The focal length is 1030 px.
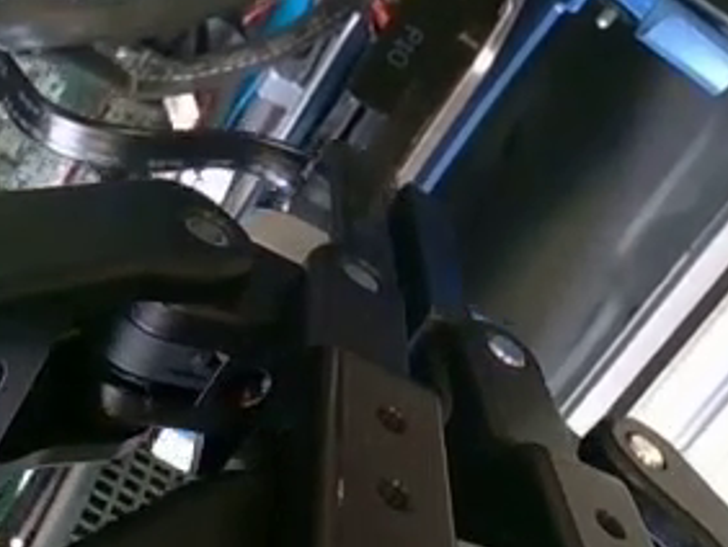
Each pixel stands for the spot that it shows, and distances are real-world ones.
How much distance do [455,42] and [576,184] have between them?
0.088 m

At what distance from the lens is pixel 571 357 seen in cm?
19.5

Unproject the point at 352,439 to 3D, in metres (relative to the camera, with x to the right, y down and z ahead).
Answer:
(-0.001, 0.014, 0.089)

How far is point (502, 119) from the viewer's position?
31.7 cm

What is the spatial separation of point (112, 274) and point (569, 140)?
0.635 feet

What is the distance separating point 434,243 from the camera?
0.473ft

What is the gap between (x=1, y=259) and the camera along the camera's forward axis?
91 millimetres

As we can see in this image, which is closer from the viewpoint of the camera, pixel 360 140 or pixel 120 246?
pixel 120 246

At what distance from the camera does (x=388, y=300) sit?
12.2 cm

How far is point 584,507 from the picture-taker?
95mm

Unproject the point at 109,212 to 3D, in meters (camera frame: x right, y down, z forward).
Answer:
(-0.027, -0.006, 0.106)

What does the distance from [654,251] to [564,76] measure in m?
0.128

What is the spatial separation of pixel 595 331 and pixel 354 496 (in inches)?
4.65

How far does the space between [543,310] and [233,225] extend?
120 mm

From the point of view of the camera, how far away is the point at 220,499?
0.282 ft

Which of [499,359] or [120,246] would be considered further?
[499,359]

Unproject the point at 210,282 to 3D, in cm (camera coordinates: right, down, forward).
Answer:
(-1.6, 0.1, 10.7)

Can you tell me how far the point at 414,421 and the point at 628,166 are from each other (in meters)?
0.142

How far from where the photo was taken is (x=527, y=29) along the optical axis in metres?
0.197

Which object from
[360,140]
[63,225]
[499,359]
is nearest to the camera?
[63,225]

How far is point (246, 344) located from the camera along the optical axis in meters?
0.112

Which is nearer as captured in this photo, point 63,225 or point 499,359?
point 63,225

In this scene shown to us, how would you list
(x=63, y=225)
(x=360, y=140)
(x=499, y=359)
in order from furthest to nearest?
(x=360, y=140), (x=499, y=359), (x=63, y=225)
